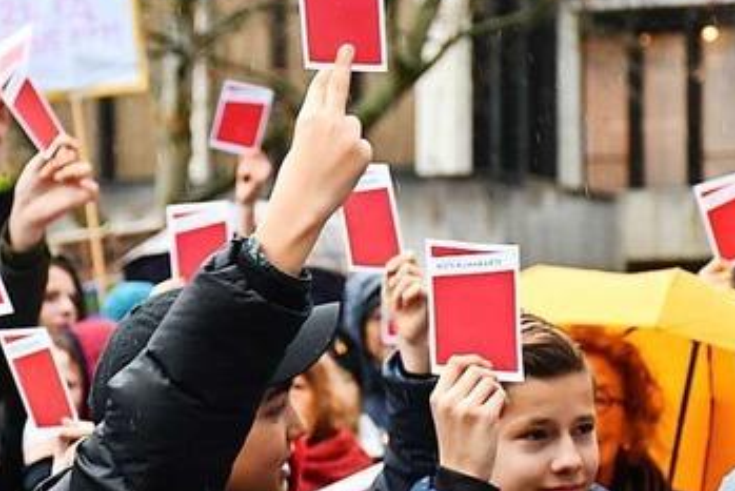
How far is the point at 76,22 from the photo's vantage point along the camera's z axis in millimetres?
7151

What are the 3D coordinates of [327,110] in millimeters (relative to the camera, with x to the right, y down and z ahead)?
(-44, -148, 2484)

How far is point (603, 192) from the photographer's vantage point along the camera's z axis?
29377 mm

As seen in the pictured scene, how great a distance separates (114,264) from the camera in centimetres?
1320

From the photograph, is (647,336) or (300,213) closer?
(300,213)

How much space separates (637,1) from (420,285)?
24.4 meters

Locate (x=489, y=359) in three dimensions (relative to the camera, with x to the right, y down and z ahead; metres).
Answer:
(0.17, 0.15, 3.09)

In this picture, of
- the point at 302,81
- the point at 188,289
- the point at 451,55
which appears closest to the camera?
the point at 188,289

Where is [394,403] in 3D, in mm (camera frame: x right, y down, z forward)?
(42, 243, 3494)

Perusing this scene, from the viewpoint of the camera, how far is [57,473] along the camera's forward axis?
284 cm

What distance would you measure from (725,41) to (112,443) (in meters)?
26.8

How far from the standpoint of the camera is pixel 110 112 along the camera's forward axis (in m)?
27.0

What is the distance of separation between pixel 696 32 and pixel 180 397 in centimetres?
2668

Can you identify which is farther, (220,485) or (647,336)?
(647,336)

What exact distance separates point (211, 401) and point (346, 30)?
82cm

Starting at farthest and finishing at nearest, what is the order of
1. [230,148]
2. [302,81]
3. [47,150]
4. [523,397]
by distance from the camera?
1. [302,81]
2. [230,148]
3. [47,150]
4. [523,397]

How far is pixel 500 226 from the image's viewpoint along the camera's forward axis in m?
27.3

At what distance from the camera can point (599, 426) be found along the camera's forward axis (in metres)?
4.37

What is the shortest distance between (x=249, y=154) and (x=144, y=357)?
14.2ft

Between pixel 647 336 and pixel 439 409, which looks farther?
pixel 647 336

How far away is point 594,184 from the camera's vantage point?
96.7 feet

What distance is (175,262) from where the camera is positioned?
17.2 feet

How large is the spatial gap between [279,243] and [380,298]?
14.8ft
